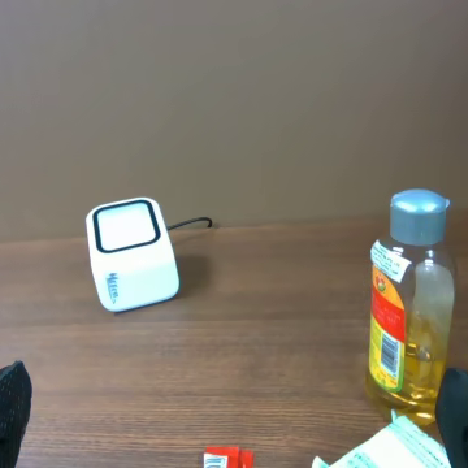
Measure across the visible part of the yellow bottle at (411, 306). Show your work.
Real size ≈ 4.9 cm
Endpoints: (372, 306), (452, 308)
Size in pixels = √((452 - 372)² + (308 - 306)²) = 80 px
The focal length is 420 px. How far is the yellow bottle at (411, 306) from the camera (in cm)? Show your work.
Distance = focal length · real size / size in pixels = 420 · 4.9 / 80 = 25.7 cm
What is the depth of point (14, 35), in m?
0.56
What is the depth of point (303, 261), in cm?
51.6
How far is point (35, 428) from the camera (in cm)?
33.0
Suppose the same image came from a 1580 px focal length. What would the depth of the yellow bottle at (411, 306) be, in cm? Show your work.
Distance = focal length · real size / size in pixels = 1580 · 4.9 / 80 = 96.8 cm
